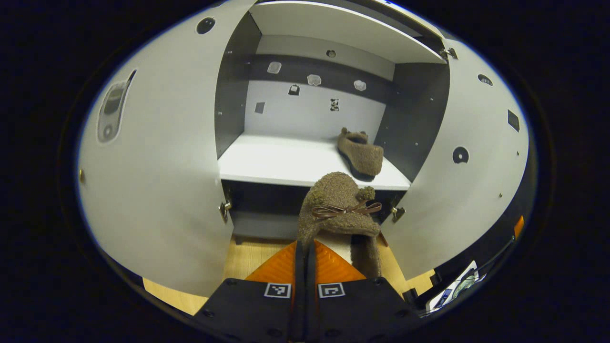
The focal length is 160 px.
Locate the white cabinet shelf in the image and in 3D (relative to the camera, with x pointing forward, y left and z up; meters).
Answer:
(281, 161), at (0.375, 0.057, 0.034)

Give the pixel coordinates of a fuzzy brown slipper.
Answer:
[340,205]

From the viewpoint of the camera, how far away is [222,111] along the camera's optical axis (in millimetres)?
290

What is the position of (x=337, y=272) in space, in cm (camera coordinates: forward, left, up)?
(8.1, -2.3, -7.6)

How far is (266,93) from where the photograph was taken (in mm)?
433

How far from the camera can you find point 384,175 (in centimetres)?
39.7

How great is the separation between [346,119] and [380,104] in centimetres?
16.2

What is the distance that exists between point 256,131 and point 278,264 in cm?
50.9

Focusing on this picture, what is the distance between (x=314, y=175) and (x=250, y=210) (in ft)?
1.133

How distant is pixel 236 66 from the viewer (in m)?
0.259

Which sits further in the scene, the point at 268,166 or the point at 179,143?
the point at 268,166

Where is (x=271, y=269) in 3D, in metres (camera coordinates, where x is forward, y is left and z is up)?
(0.084, 0.022, -0.075)

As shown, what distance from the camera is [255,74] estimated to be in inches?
15.03

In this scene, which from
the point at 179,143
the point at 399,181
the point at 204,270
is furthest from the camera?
the point at 399,181

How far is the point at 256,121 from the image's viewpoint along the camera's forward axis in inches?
19.27

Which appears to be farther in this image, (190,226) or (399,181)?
(399,181)

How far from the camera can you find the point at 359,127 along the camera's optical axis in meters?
0.540

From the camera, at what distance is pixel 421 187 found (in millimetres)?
326

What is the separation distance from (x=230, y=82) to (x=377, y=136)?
552 millimetres
